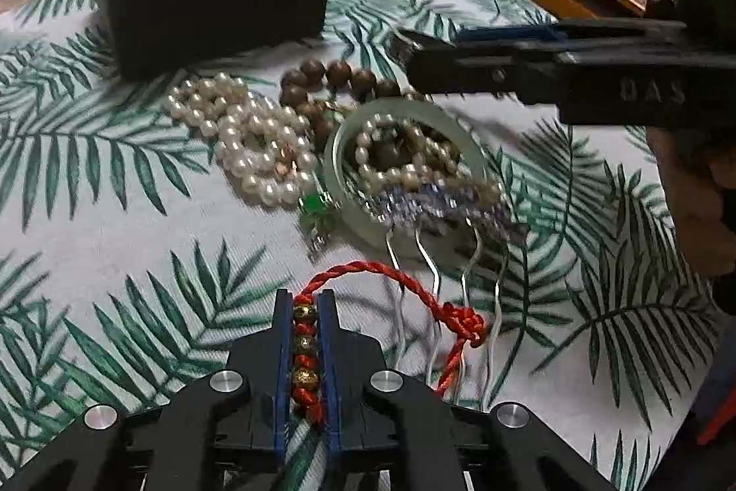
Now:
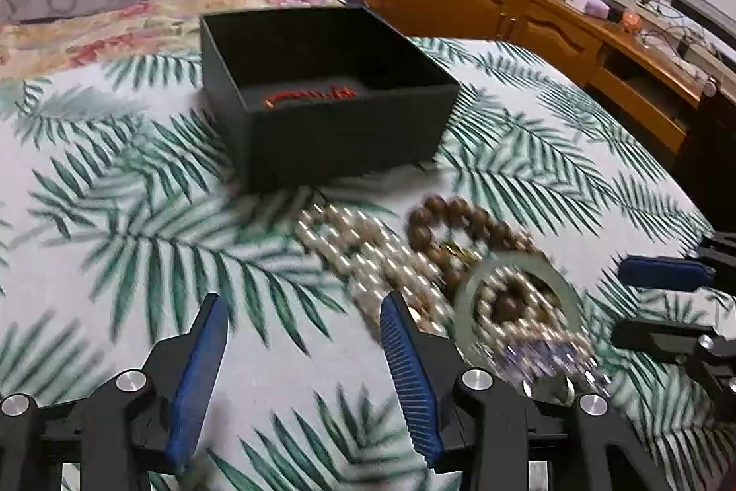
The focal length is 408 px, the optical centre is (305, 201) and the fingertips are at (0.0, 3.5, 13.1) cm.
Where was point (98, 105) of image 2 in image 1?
[6, 42]
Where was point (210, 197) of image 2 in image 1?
[91, 93]
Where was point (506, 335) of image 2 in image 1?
[386, 178]
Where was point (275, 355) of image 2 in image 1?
[132, 218]
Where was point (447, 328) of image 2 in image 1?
[315, 175]
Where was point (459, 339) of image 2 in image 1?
[328, 184]
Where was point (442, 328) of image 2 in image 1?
[309, 176]
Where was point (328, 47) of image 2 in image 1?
out of view
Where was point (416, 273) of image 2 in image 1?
[281, 125]
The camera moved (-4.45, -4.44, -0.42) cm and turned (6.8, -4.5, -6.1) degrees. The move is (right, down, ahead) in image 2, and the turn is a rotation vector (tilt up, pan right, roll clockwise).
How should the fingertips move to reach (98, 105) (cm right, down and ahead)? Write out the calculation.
In image 1: (6, 42)
Lens distortion: too large to triangulate
Estimated depth ≈ 26.6 cm
Right of the camera ≈ -15.2 cm
Down from the camera ≈ -7.0 cm
From the fingertips = (right, down, depth) - fingertips = (-15.2, -7.0, 26.6) - (0.0, 3.5, 13.1) = (-15.2, -10.5, 13.5) cm
Would the fingertips close on that exact spot? no
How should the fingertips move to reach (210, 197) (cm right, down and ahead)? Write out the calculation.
In image 1: (91, 93)
Lens distortion: too large to triangulate
Estimated depth ≈ 21.4 cm
Right of the camera = (x - centre x) * depth / focal length = (210 - 305) * 21.4 / 408 = -5.0 cm
Down from the camera = (y - centre y) * depth / focal length = (197 - 201) * 21.4 / 408 = -0.2 cm
From the fingertips = (right, down, depth) - fingertips = (-5.0, -0.2, 21.4) - (0.0, 3.5, 13.1) = (-5.0, -3.7, 8.3) cm
Would the fingertips close on that exact spot? no
